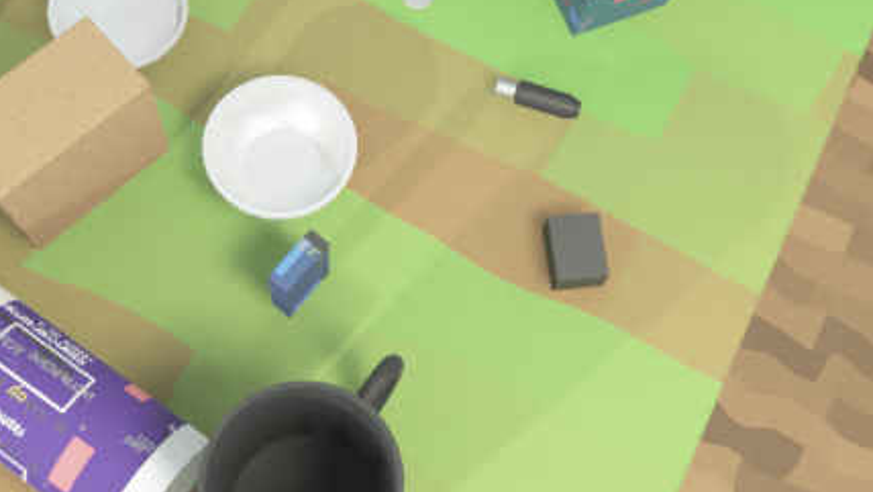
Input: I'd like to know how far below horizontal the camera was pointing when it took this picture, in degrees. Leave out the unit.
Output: 72
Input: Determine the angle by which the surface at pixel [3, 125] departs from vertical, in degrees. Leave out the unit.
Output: 90
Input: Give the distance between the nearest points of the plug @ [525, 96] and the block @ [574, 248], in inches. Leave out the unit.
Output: 2.4
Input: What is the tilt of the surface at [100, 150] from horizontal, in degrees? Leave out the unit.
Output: 90
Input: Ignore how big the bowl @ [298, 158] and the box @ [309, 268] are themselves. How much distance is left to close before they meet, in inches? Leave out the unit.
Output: 0.6
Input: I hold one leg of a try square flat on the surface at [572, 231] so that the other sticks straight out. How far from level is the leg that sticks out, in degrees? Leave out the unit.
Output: 90
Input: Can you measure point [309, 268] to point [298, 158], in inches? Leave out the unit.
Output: 3.7
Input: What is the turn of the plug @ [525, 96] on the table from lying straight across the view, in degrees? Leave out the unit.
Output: 16
